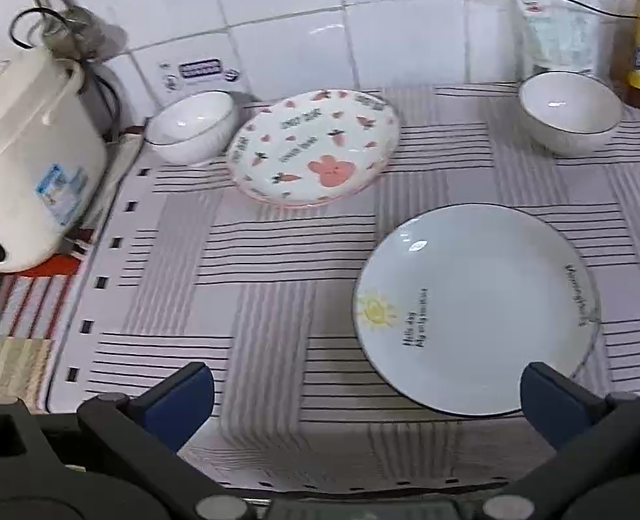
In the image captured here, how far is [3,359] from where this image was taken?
1.509 ft

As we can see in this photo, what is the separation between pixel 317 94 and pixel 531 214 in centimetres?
31.5

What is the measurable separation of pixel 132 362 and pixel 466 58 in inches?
20.01

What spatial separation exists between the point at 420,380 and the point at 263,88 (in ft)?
1.382

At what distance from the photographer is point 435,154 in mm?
506

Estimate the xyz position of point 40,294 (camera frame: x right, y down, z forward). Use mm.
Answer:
(-325, 40, 502)

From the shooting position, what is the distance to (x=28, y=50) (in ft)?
1.534

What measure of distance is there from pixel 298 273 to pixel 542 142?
0.292 metres

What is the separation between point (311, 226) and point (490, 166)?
0.646 ft

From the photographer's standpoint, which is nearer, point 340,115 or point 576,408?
point 576,408

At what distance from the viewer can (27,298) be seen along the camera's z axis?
1.651ft

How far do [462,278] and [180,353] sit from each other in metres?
0.258

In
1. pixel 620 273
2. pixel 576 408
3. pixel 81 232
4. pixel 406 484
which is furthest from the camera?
pixel 81 232

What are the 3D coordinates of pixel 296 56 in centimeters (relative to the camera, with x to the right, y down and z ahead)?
(-3.2, -24.9, 56.2)

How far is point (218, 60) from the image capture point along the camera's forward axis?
0.567 meters

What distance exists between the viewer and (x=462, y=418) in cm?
34.1

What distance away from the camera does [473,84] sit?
56.8 centimetres

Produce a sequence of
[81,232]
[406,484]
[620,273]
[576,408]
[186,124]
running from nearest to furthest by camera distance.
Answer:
[576,408] < [620,273] < [406,484] < [81,232] < [186,124]

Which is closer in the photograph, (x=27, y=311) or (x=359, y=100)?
(x=27, y=311)

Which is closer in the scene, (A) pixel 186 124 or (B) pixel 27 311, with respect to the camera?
(B) pixel 27 311

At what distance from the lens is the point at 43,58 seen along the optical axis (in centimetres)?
45.3

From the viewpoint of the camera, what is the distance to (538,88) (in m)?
0.499

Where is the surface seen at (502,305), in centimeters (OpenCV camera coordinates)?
(15.1, 3.8, 38.6)
